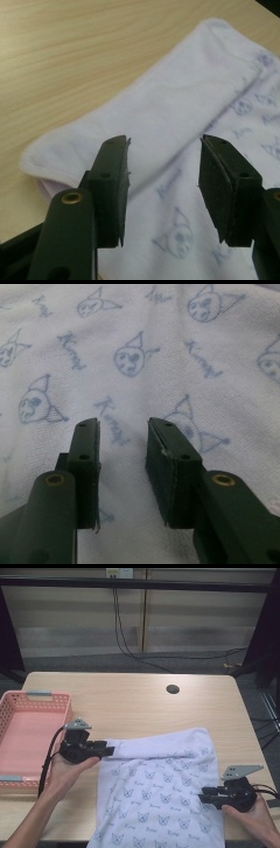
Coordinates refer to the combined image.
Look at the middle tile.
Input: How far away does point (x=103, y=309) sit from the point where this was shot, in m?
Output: 0.162 meters
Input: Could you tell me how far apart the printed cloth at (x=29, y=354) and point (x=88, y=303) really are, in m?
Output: 0.052 meters
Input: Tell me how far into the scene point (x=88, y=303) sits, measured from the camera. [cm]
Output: 16.6 centimeters
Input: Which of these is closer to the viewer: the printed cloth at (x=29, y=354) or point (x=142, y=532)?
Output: Point (x=142, y=532)
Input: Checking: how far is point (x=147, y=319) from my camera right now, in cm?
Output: 16.0 centimeters
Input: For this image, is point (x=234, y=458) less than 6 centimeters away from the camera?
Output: No
